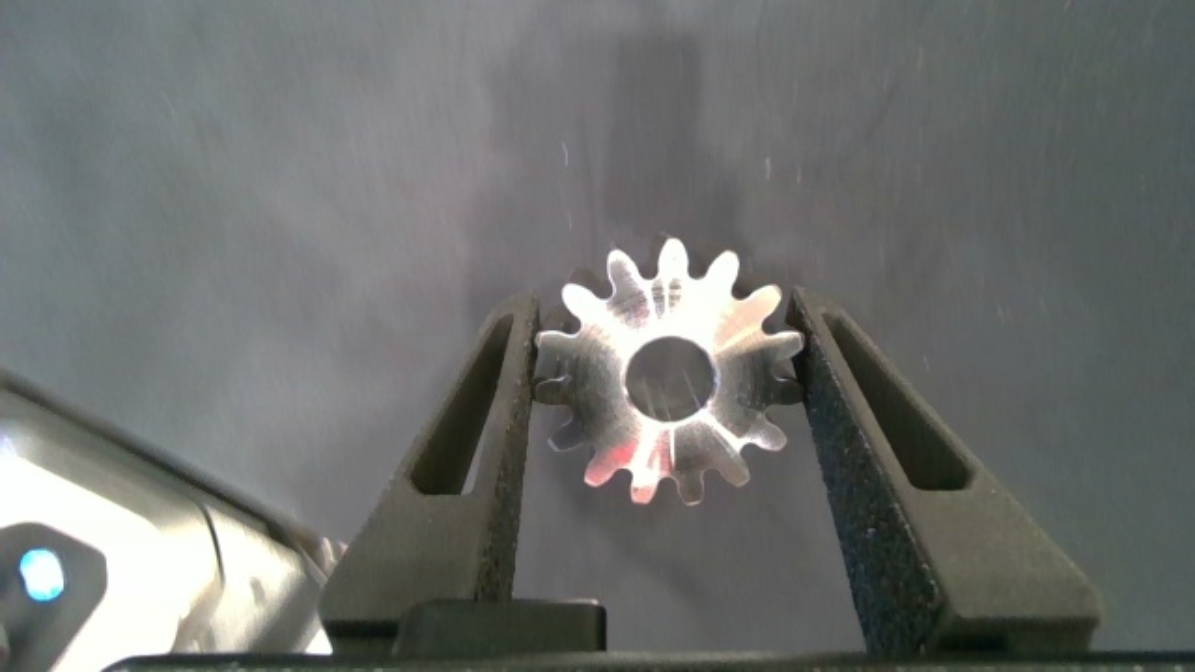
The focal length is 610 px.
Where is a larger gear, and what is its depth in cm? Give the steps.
Location: (669, 307)
Edges: (670, 239), (670, 476)
Size in pixels = 476 - 239 = 237 px
Physical size ≈ 4.2 cm
Distance from the camera = focal length * physical size / size in pixels = 610 * 4.2 / 237 = 10.8 cm
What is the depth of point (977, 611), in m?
0.061
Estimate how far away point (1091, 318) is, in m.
0.198
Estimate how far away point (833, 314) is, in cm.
10.0
